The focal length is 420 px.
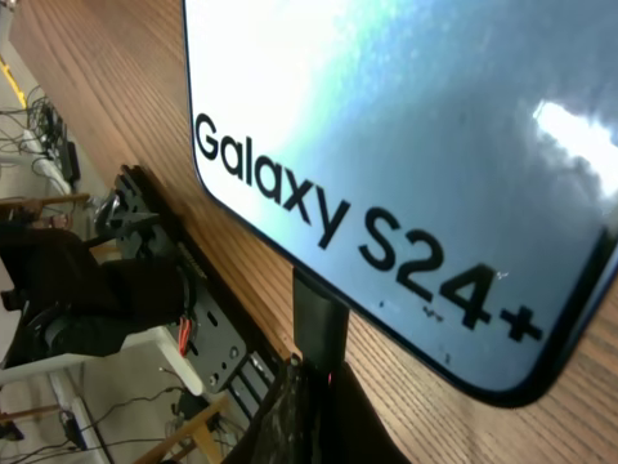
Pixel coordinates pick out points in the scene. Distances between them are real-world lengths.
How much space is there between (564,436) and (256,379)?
0.713ft

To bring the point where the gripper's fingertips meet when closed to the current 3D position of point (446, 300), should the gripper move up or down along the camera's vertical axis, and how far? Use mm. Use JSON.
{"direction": "up", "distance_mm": 26}

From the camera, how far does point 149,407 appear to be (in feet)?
6.44

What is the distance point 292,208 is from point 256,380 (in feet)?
0.99

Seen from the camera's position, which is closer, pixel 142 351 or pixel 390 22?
pixel 390 22

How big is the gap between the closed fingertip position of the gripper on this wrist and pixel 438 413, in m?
0.22

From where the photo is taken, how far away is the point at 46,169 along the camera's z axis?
259.6 centimetres

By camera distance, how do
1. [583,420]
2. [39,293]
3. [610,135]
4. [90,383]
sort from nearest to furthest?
[610,135]
[583,420]
[39,293]
[90,383]

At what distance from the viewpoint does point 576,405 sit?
227 mm

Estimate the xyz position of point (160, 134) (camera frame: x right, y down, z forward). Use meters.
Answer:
(-0.154, -0.101, 0.441)

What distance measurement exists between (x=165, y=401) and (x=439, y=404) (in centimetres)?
188.0

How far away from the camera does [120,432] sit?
2.12 m

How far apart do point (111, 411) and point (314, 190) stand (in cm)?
251.0

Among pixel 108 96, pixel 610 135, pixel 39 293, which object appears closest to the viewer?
pixel 610 135

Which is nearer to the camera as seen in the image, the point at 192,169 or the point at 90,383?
the point at 192,169

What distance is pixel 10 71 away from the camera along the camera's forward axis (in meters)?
2.88

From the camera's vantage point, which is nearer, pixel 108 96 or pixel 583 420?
pixel 583 420

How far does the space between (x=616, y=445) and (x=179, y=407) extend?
1.88 m

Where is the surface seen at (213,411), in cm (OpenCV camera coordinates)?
(-32.3, 61.0, 143.0)

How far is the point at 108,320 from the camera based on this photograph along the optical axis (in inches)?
11.14

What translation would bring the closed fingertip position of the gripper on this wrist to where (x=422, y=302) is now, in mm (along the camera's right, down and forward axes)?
(11, -25, -41)

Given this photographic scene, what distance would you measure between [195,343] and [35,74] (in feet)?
1.62

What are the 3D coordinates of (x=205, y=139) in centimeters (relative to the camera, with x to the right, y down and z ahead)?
(-1.9, -1.7, 7.9)

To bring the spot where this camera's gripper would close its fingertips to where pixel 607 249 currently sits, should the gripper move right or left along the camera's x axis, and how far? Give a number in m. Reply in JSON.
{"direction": "right", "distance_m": 0.025}

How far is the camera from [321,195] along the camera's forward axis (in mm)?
62

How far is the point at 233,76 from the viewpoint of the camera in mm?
69

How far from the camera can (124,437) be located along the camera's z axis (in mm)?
2099
